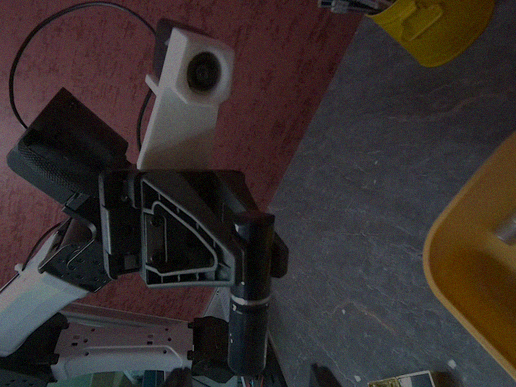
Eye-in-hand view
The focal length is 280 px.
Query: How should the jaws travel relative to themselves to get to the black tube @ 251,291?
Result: 0.1 cm to the right, 0.6 cm up, 3.8 cm forward
